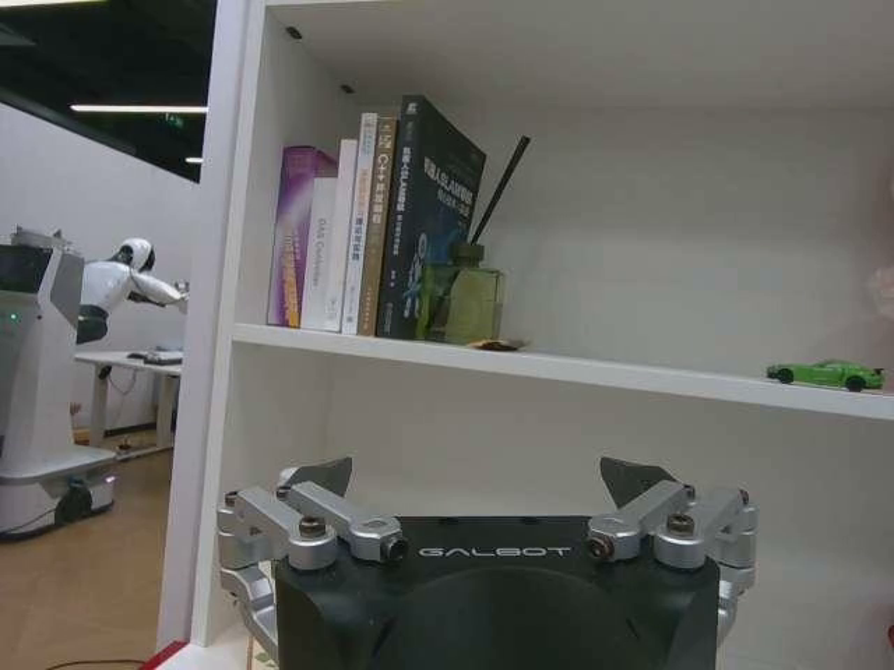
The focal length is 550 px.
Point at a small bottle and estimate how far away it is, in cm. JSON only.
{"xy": [461, 310], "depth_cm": 62.1}
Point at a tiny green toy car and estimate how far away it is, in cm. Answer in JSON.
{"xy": [827, 373], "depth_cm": 44.7}
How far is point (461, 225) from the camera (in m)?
0.71
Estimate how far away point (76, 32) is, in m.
5.50
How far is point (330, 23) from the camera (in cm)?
57.4
